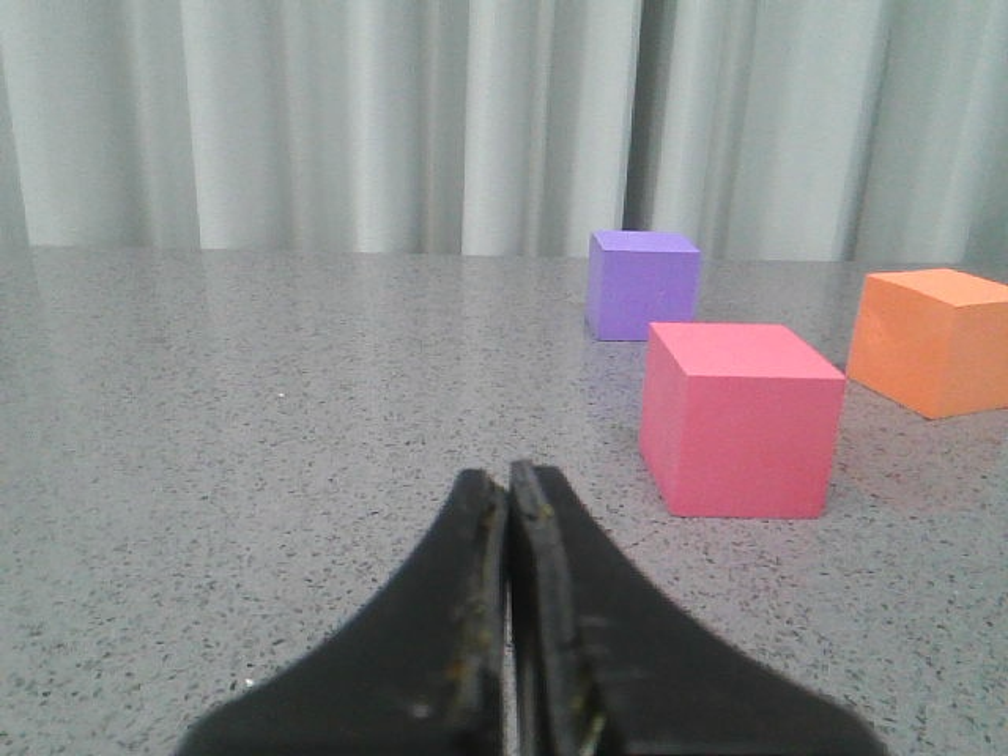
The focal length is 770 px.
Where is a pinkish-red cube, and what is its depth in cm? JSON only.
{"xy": [737, 418], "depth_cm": 29.0}
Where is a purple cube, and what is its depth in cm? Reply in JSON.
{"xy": [643, 284], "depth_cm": 48.5}
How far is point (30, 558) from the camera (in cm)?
26.7
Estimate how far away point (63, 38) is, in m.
0.637
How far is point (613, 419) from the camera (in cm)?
38.7
